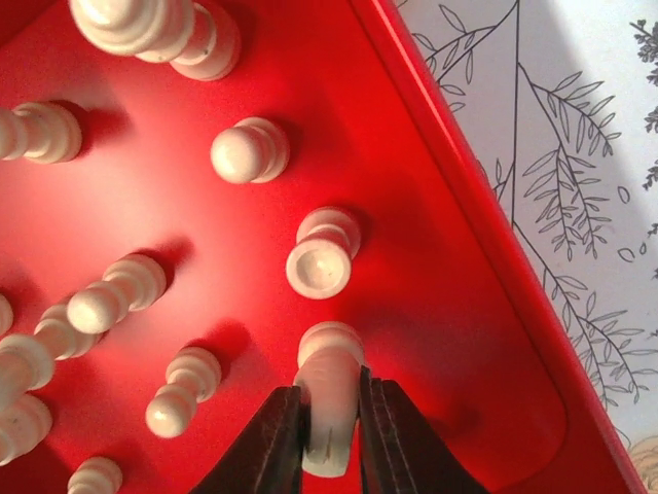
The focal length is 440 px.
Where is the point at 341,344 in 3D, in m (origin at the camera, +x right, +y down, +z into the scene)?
(0.003, 0.023, 0.104)

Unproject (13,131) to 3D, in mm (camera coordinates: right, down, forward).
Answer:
(-70, -26, 97)

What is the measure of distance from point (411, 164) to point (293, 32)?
0.143ft

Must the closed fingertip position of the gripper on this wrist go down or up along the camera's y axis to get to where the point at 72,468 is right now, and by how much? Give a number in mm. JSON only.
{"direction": "down", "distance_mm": 41}

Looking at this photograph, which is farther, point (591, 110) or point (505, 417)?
point (505, 417)

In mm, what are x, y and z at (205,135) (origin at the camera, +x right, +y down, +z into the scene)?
(-33, -29, 116)

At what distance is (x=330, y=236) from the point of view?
0.324 feet

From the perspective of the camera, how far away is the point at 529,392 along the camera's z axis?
0.421 feet

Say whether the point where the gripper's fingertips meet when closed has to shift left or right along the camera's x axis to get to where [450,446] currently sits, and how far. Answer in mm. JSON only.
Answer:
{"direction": "right", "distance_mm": 36}

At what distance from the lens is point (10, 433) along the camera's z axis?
0.130 meters

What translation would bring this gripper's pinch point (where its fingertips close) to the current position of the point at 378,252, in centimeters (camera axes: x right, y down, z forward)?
(1.1, -3.3, 2.6)

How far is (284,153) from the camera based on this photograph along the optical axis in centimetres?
10.9

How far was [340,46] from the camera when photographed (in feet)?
0.354

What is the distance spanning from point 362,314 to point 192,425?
67mm

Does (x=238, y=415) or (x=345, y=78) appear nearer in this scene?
(x=345, y=78)

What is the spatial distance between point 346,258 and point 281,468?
4.1cm

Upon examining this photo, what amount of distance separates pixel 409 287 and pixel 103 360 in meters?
0.097

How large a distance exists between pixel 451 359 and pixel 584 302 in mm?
40

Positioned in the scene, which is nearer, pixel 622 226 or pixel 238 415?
pixel 622 226

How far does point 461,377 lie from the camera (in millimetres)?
129

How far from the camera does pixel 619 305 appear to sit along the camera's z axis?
12.3 cm

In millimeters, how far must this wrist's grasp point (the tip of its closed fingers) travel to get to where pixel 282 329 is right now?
39

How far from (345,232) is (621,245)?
0.247 ft

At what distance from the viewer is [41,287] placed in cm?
13.1

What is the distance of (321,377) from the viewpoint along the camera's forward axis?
0.303 ft
